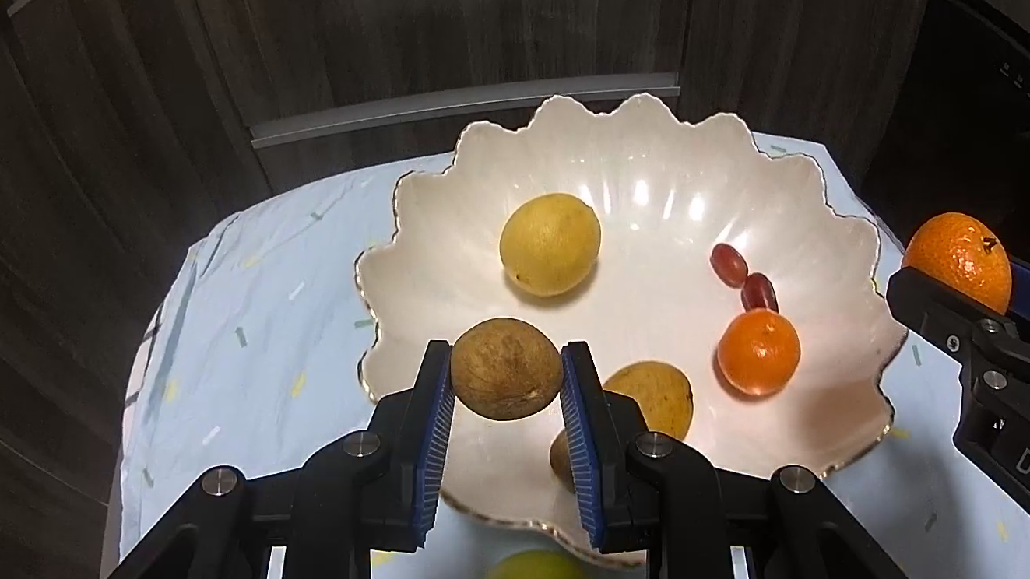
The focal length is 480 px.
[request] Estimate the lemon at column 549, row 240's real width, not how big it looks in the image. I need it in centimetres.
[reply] Maybe 5.9 centimetres.
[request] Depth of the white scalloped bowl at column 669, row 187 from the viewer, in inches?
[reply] The camera is 12.3 inches from the white scalloped bowl at column 669, row 187.
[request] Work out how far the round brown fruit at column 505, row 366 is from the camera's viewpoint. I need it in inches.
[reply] Somewhere near 4.2 inches.
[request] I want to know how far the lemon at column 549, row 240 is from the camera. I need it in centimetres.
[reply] The camera is 25.0 centimetres from the lemon at column 549, row 240.
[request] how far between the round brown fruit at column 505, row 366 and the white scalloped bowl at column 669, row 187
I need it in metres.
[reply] About 0.243 metres apart.
